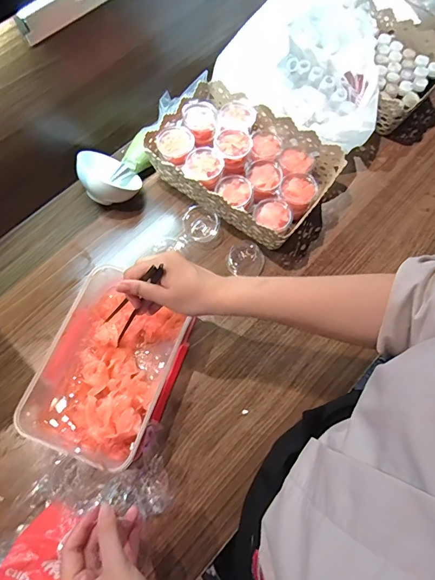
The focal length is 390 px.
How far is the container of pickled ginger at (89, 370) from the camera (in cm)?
55.4
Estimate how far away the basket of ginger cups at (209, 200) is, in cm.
66.8
